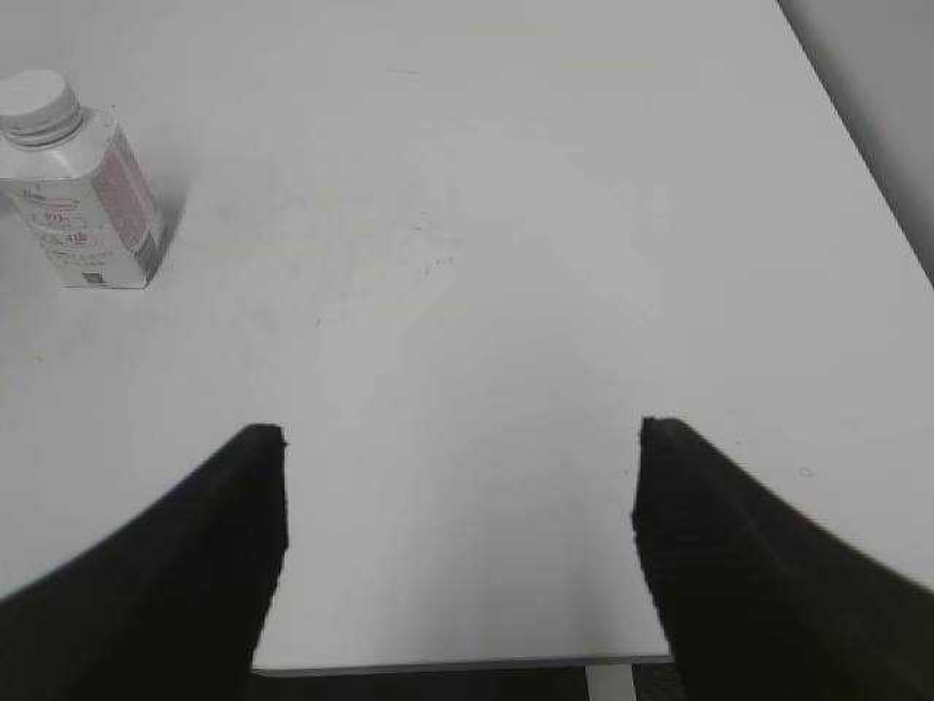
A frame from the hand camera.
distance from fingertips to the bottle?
344 mm
